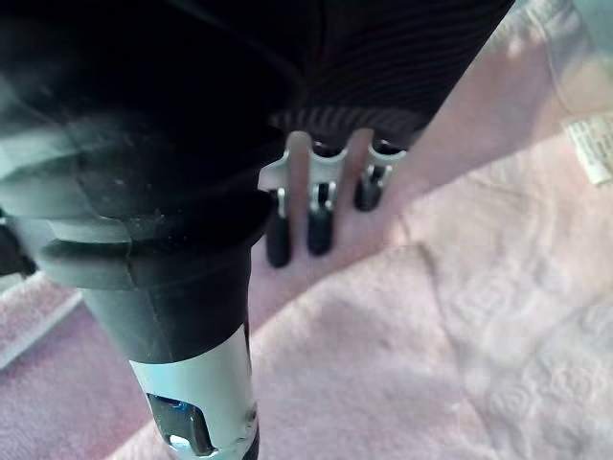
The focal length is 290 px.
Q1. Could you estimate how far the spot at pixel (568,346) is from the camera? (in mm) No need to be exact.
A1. 184

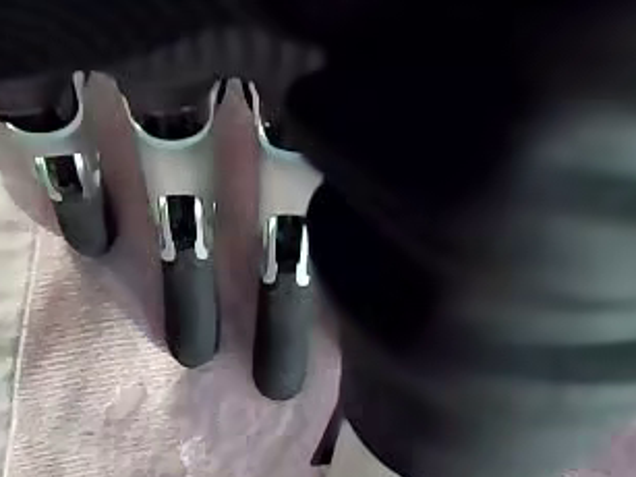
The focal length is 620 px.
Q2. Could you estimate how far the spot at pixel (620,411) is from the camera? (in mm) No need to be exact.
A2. 66

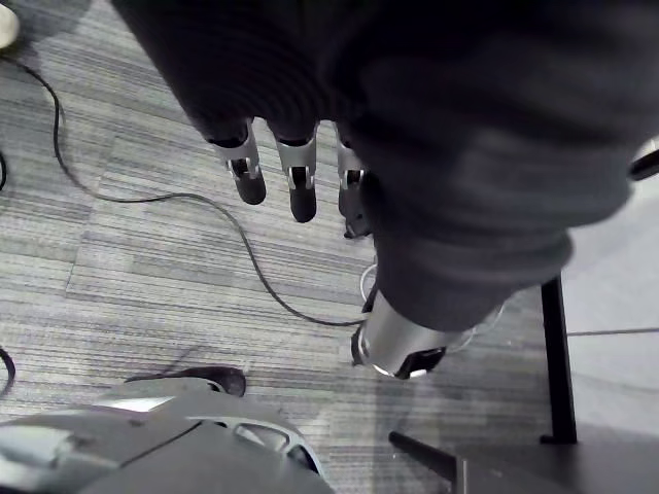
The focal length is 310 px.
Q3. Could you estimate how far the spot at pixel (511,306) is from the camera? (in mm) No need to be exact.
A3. 809

